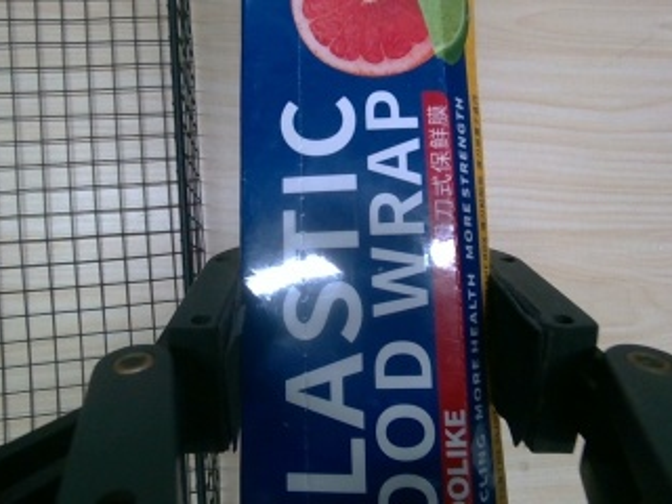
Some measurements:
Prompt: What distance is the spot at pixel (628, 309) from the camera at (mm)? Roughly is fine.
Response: ~291 millimeters.

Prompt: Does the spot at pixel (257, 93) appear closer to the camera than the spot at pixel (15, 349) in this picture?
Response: Yes.

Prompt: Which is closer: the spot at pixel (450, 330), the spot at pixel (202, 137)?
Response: The spot at pixel (450, 330).

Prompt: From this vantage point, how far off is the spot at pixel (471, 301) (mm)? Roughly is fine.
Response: ~79 millimeters.

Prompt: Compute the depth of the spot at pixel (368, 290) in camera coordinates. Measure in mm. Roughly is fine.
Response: ~79 millimeters.

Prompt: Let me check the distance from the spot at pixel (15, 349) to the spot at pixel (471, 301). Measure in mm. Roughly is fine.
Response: ~246 millimeters.

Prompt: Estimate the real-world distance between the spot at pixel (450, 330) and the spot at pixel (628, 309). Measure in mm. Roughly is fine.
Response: ~269 millimeters.

